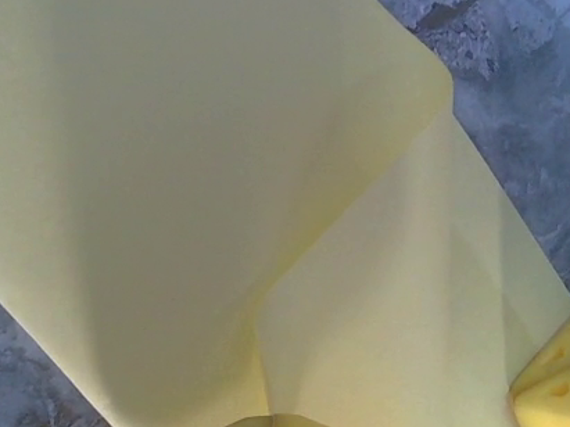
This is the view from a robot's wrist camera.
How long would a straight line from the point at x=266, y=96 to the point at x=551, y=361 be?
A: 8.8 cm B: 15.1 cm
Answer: A
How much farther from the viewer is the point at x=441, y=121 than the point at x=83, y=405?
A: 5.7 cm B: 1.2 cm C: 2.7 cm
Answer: C
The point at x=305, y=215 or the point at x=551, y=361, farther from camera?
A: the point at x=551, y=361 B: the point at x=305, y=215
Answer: A
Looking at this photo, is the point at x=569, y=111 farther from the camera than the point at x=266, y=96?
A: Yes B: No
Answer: A
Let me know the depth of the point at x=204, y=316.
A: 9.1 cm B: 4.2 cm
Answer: A
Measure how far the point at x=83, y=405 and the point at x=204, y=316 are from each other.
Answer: 2.6 cm
